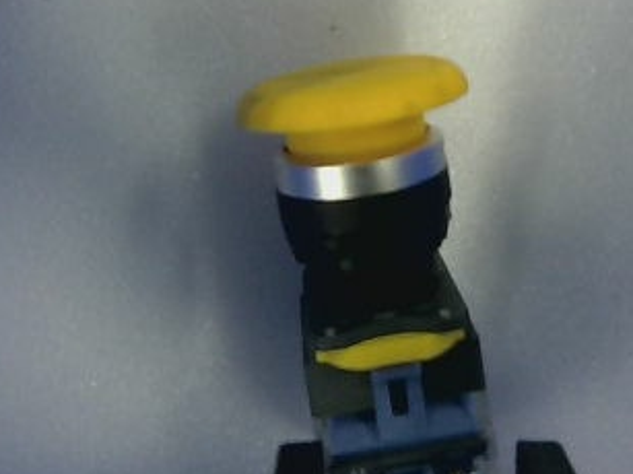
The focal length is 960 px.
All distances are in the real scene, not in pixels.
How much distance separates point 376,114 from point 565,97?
5.0 cm

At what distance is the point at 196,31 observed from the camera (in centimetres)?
17.5

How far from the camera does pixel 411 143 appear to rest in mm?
152

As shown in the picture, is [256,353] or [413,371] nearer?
[413,371]

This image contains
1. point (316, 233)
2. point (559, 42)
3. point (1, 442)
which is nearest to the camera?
point (316, 233)

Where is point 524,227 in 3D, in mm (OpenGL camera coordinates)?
(41, 2, -188)

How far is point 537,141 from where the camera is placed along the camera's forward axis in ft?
0.598

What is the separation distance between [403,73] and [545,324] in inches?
2.67

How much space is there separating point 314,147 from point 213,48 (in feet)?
0.122

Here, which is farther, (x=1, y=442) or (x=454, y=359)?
(x=1, y=442)

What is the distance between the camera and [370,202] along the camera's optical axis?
0.498 feet

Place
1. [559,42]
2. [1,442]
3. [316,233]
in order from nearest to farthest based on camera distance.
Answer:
[316,233] < [559,42] < [1,442]

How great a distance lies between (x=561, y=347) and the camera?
195 millimetres

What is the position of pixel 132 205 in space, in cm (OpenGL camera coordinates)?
(-3.5, 0.6, -18.5)

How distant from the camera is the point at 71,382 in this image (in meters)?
0.195

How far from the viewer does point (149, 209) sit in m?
0.185

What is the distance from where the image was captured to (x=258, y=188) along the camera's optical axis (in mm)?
185

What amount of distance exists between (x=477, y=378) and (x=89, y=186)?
81 millimetres

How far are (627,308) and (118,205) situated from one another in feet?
0.337

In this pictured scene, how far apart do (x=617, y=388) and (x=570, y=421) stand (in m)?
0.012

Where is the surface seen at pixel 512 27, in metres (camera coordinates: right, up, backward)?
(0.037, 0.039, -0.175)

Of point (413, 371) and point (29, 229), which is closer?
point (413, 371)

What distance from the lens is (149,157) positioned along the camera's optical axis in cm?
18.2
